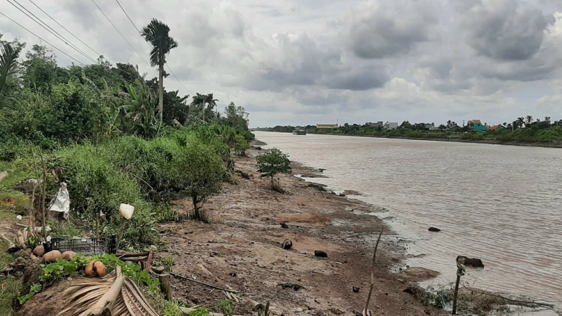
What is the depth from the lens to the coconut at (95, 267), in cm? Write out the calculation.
Opposite edges: (84, 269), (106, 269)
Physical span across the line of sight: about 23.1 cm
Apparent span = 106 - 84 = 22 px
Focal length: about 410 px
Depth = focal length * physical span / apparent span = 410 * 23.1 / 22 = 430.5 cm
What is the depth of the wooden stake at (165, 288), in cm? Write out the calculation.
Opposite edges: (163, 272), (168, 300)
Physical span across the line of sight: about 37.1 cm
Apparent span = sqrt((168 - 163)^2 + (300 - 272)^2) = 28 px
Depth = focal length * physical span / apparent span = 410 * 37.1 / 28 = 543.2 cm
